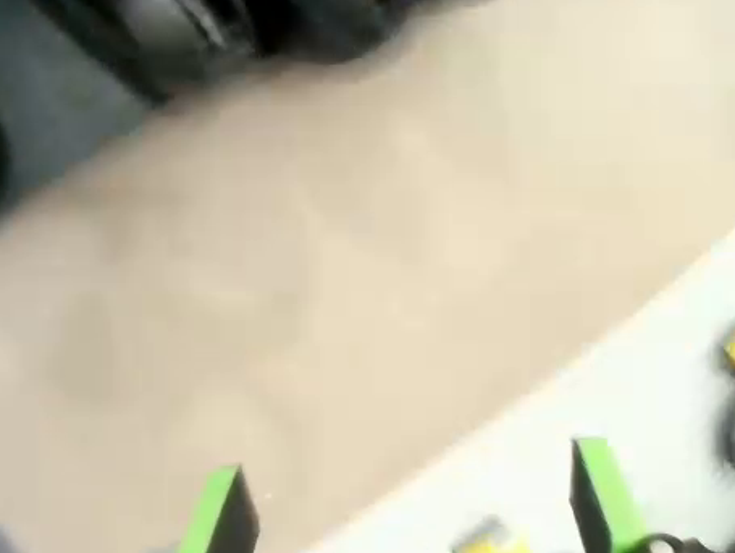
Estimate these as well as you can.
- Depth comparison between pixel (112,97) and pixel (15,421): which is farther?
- Pixel (15,421), by depth.
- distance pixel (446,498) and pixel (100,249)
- My estimate is 46.5 centimetres.
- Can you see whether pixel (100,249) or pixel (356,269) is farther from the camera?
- Pixel (356,269), by depth.
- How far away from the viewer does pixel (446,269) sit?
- 46.4 centimetres, roughly.
